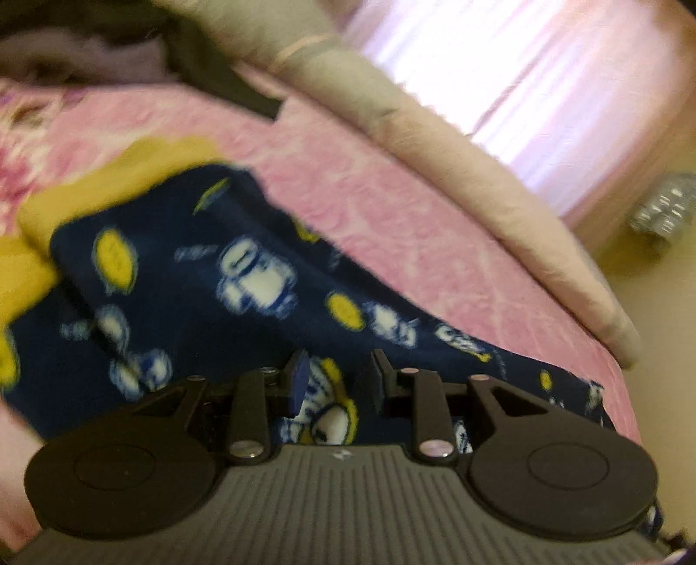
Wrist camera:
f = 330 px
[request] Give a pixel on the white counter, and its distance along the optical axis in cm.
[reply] I can't spot any white counter.
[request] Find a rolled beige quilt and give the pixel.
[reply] (500,209)
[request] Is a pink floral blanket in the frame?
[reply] yes
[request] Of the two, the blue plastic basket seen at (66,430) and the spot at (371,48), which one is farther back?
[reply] I can't spot any blue plastic basket.
